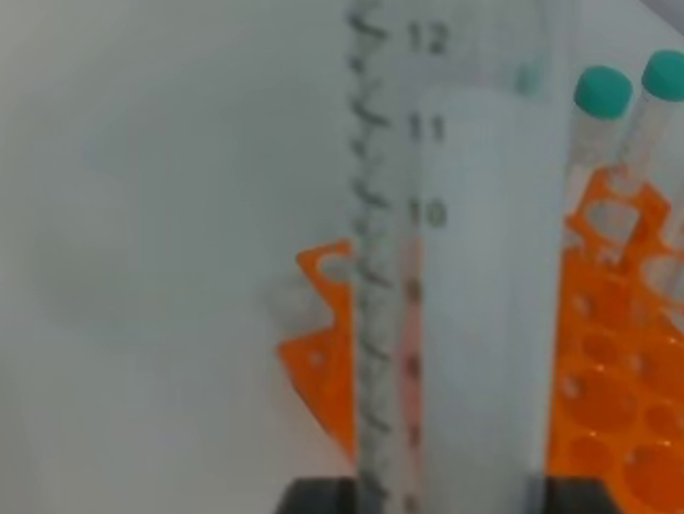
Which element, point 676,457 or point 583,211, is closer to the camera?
point 676,457

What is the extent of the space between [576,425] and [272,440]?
0.112 metres

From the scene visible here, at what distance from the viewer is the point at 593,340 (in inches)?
19.79

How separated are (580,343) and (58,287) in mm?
204

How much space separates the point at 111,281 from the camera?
518 millimetres

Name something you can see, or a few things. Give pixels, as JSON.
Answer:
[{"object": "tube", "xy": [453, 153]}]

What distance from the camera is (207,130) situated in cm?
59.5

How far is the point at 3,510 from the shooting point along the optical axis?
110mm

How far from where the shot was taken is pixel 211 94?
0.614 m

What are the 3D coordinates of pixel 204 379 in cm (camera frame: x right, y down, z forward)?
(-5.2, 4.6, 49.3)

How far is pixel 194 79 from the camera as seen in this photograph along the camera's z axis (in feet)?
2.030

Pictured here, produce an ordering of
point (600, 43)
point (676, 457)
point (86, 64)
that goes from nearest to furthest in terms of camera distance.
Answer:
point (676, 457) → point (86, 64) → point (600, 43)

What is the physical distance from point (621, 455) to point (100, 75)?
0.987 feet

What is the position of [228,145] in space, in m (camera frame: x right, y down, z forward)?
(-0.052, -0.051, 0.591)

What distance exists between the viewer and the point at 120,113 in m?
0.590

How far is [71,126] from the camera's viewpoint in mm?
577

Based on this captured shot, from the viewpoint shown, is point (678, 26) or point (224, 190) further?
point (678, 26)

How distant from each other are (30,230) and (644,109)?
0.828 feet
